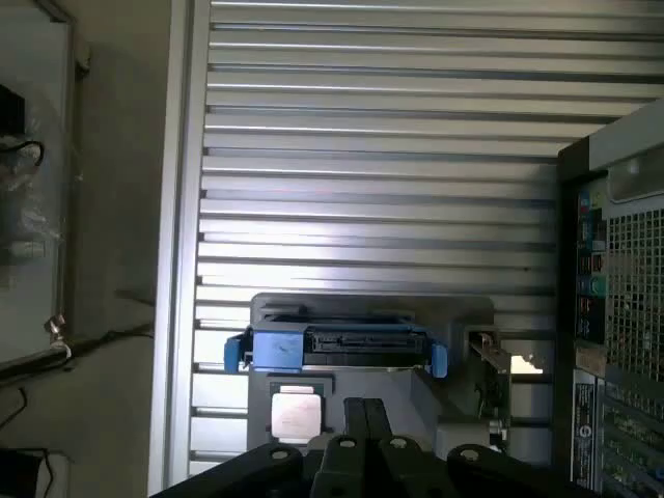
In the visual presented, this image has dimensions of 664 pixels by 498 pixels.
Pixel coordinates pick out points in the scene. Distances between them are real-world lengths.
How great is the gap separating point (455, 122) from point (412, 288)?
0.520ft

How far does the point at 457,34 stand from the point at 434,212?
168mm

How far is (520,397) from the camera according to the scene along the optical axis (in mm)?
367

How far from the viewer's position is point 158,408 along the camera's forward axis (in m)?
0.366

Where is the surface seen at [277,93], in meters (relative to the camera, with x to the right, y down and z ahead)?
(-0.050, -0.150, 0.380)

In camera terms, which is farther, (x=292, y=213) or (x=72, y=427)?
(x=72, y=427)

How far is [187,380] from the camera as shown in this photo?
369 mm

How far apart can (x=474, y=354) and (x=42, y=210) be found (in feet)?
3.913

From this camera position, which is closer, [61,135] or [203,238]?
[203,238]

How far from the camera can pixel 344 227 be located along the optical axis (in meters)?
0.375

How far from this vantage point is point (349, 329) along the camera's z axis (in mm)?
234

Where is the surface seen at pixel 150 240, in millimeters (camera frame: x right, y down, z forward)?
(-537, -41, 1213)

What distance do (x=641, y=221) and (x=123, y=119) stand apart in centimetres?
133.6

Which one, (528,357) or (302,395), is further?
(528,357)

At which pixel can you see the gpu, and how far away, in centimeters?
(490,386), 31.5 centimeters

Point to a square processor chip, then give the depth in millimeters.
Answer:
(297, 415), 345 millimeters

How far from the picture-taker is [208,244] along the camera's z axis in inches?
14.81

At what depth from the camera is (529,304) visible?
14.55 inches

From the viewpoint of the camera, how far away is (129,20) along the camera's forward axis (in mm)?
1253
